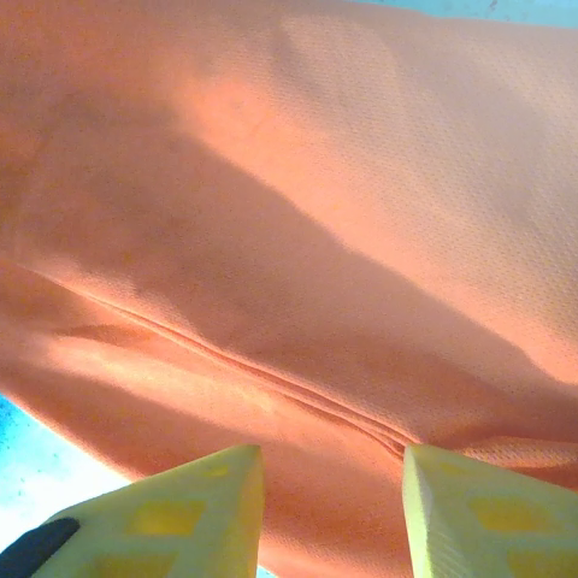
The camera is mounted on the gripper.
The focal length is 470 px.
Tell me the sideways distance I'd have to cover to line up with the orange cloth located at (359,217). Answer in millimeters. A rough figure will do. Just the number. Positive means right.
9
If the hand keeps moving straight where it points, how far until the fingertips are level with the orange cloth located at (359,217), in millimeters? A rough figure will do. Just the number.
76
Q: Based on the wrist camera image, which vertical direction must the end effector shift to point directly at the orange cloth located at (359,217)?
up
